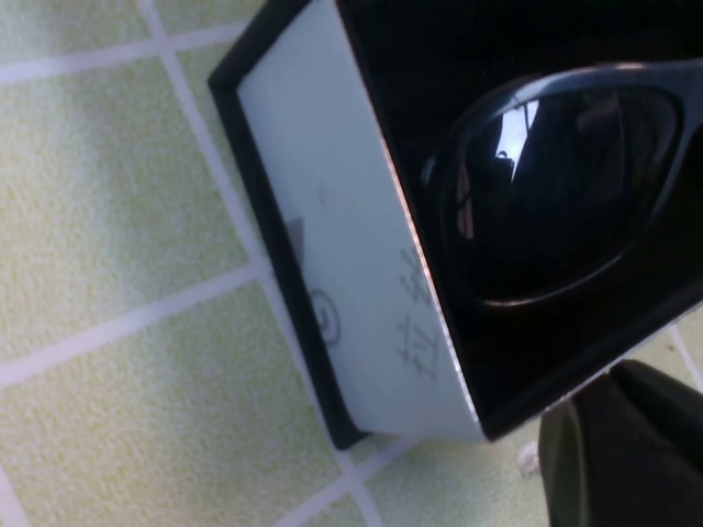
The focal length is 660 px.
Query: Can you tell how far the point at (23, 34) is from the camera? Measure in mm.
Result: About 104 mm from the camera.
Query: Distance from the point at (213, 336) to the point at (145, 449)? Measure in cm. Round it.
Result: 2 cm or so.
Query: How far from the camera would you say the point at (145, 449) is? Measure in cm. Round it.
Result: 10 cm, roughly.
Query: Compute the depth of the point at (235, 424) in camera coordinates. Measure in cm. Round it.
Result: 11 cm or so.
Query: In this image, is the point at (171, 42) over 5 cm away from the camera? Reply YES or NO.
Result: YES
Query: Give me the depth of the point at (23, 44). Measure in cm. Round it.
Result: I'd say 10 cm.
